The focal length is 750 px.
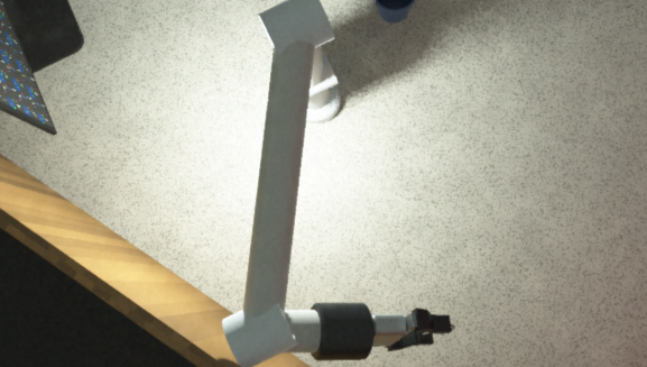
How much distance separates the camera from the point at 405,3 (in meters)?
1.417

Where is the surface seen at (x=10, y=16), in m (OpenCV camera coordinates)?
(-0.580, -0.310, 1.381)

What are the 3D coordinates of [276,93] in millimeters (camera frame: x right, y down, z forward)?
(-58, -110, 925)

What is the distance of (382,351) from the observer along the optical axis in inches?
52.60

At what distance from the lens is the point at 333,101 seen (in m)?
1.368

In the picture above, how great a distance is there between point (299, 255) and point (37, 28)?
26.66 inches

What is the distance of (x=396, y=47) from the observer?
1.410 meters

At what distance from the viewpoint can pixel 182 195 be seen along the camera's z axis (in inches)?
55.06

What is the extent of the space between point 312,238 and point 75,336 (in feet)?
3.768

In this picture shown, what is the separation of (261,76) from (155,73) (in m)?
0.207

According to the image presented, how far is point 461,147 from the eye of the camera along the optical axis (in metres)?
1.377

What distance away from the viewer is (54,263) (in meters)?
0.944

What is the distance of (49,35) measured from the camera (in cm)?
144.9

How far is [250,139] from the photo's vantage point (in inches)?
55.30

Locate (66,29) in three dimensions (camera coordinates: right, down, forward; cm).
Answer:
(-49.9, -29.8, 144.9)
